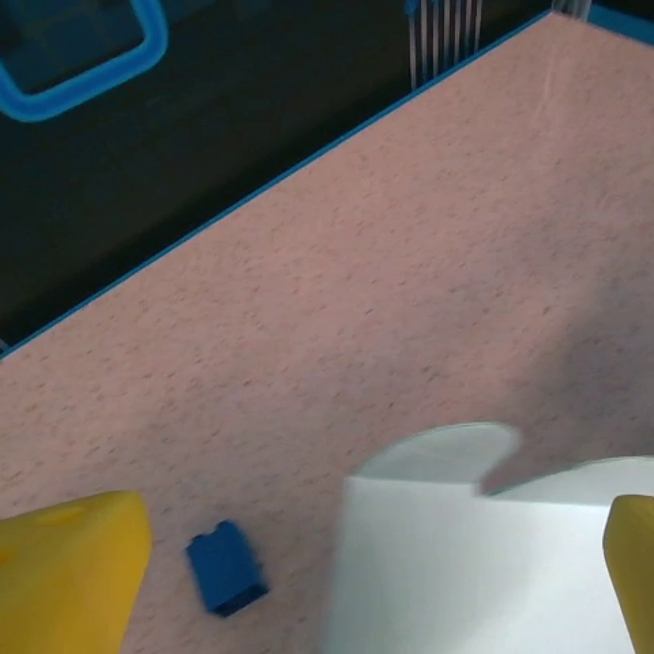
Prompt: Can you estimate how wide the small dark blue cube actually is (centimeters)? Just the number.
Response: 3.4

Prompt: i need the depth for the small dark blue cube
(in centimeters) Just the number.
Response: 29.5

